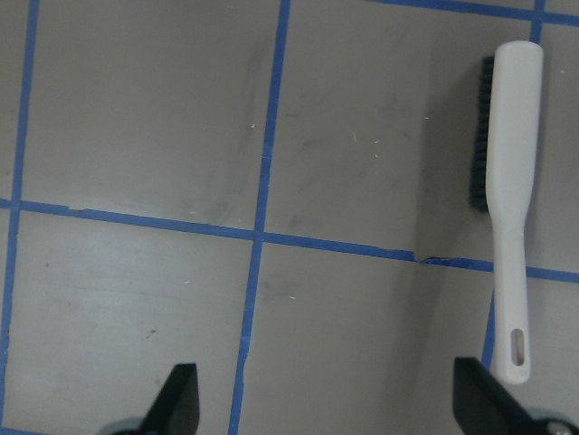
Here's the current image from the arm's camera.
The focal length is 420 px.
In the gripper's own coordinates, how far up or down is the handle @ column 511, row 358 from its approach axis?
down by 6.6 cm
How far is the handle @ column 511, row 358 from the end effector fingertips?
23.3 cm
